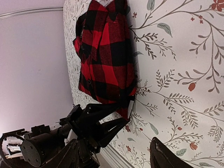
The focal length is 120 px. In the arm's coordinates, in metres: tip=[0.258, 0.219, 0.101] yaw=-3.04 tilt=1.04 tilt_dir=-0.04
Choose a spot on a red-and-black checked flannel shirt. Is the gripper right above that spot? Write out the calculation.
Red-and-black checked flannel shirt: at (105, 52)
Where the gripper would land: (175, 110)
Error right in the picture: about -0.128 m
Error up in the picture: about 0.065 m
Picture right, in the arm's axes = (cos(yaw), sin(yaw)) = (cos(-3.04), sin(-3.04)) = (-0.995, -0.101)
Picture up, in the arm's axes = (-sin(yaw), cos(yaw)) = (0.101, -0.995)
Move = error right * picture right + error up * picture up = -0.128 * (-0.995, -0.101) + 0.065 * (0.101, -0.995) = (0.134, -0.052) m
Target = tip + move = (0.258, 0.219) + (0.134, -0.052) = (0.392, 0.167) m
Distance to move = sqrt(0.134^2 + (-0.052)^2) = 0.144 m
Lined up (within 0.02 m)? 0.144 >= 0.02, so no
